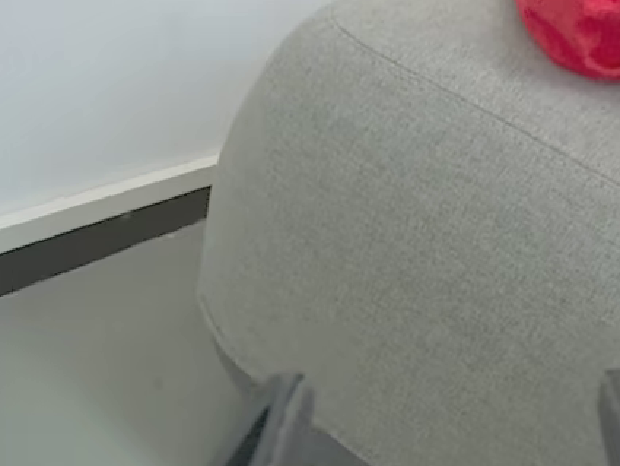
point x=537, y=363 observed depth (mm) = 323
point x=498, y=460 observed depth (mm) = 351
point x=397, y=231 observed depth (mm) = 360
point x=114, y=91 observed depth (mm) = 629
